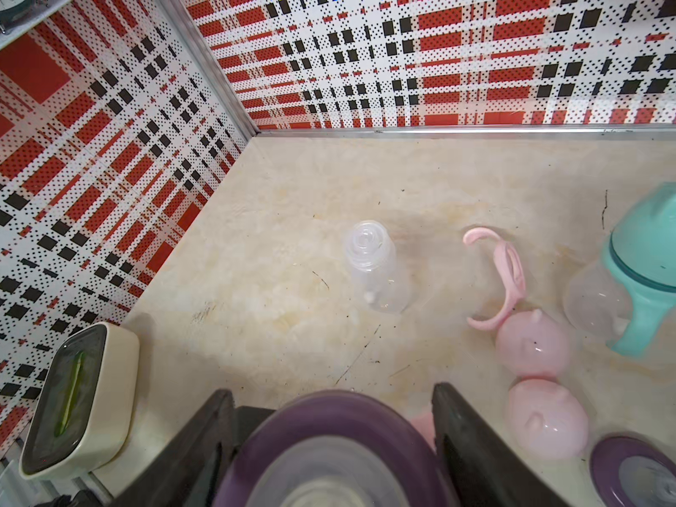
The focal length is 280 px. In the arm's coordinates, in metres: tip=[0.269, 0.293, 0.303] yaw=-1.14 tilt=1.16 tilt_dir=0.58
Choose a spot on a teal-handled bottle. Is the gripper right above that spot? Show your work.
Teal-handled bottle: at (663, 263)
Where the gripper would land: (420, 466)
Error right in the picture ≈ 0.212 m
Error up in the picture ≈ 0.106 m
Picture right, in the arm's axes = (cos(yaw), sin(yaw)) = (cos(-1.14), sin(-1.14)) = (0.418, -0.909)
Picture up, in the arm's axes = (-sin(yaw), cos(yaw)) = (0.909, 0.418)
Move = error right × picture right + error up × picture up = 0.212 × (0.418, -0.909) + 0.106 × (0.909, 0.418) = (0.185, -0.148) m
Target = tip + move = (0.269, 0.293) + (0.185, -0.148) = (0.454, 0.145) m
Length of the move = √(0.185² + (-0.148)²) = 0.237 m
Lined up (within 0.02 m)? 0.237 ≥ 0.02, so no
